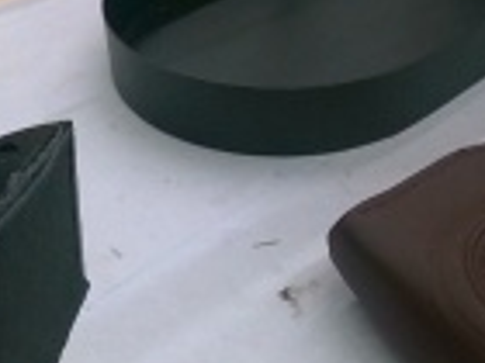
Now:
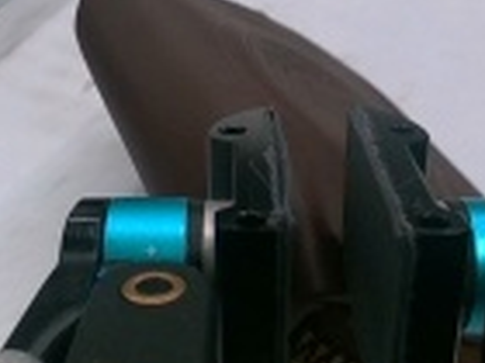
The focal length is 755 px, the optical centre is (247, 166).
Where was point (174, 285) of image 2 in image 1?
on the gripper
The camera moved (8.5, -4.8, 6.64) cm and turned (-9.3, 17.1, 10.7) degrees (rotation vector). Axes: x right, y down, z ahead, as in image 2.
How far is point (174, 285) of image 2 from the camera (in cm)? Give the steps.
Same point in image 1: it moves with the camera, so can't triangulate
Depth ≈ 7.3 cm
